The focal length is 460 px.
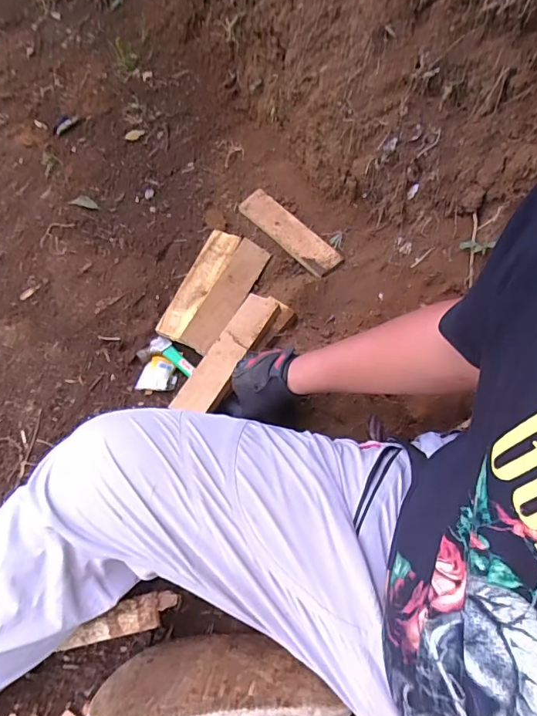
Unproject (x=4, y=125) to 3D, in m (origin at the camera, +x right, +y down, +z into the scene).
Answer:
(-0.667, -0.591, 1.162)

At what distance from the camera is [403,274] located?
788 mm

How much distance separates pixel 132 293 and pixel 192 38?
2.340ft

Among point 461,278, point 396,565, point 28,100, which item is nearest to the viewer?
point 396,565

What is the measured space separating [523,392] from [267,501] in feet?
0.99

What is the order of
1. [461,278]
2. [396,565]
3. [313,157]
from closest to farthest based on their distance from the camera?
[396,565] → [461,278] → [313,157]

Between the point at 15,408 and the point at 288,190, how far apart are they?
63.7 centimetres

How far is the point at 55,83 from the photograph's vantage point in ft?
3.93

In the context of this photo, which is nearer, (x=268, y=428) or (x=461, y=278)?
(x=268, y=428)

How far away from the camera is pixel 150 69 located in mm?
1140

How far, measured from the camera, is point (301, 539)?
0.46 meters

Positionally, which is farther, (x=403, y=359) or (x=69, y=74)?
(x=69, y=74)

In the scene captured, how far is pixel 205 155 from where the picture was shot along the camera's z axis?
1.01m

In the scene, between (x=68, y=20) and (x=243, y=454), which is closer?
(x=243, y=454)

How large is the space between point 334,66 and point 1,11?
1.13m

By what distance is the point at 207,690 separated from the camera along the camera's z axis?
499 mm

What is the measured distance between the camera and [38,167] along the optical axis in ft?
3.56

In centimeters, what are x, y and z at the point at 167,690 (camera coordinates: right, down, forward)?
(-10.6, 35.2, 50.9)

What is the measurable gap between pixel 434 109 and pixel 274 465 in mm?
622

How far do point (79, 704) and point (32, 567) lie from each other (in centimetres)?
19.6

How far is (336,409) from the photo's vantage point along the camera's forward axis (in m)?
0.70

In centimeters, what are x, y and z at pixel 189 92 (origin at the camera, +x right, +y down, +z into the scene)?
(-19.0, -64.3, 108.4)

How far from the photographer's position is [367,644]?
1.387 ft
